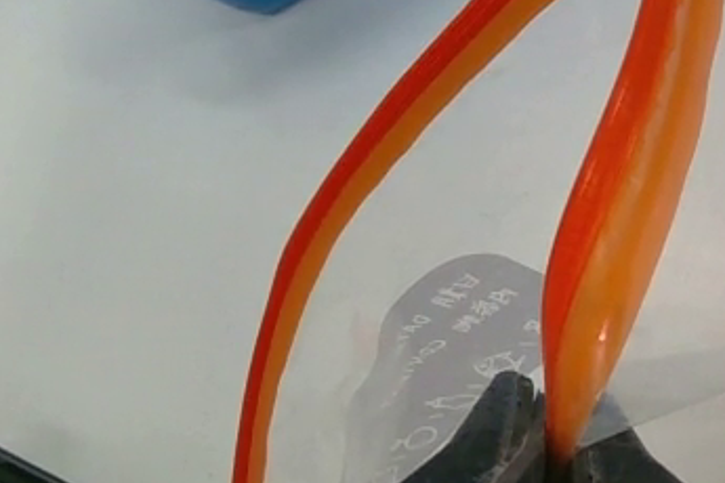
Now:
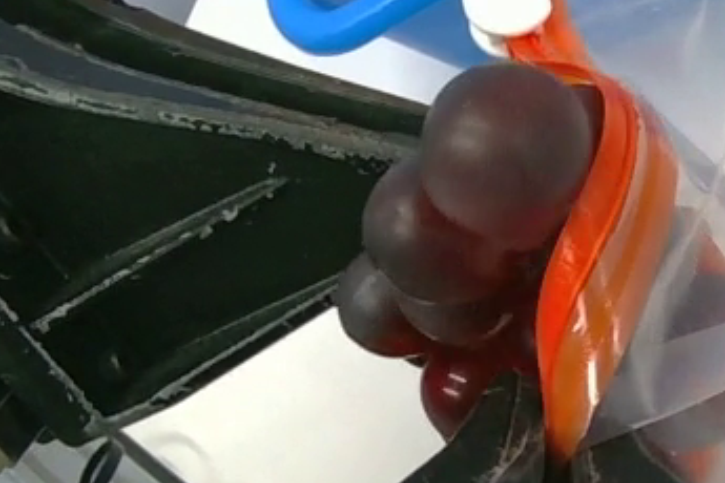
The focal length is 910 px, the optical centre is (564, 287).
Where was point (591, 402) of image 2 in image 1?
moved
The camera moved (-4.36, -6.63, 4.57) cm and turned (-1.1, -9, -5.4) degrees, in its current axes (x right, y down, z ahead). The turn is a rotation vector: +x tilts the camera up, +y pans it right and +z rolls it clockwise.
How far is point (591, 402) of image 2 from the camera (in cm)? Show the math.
Same point in image 1: it moved, so can't triangulate
Depth by eye: about 11.1 cm
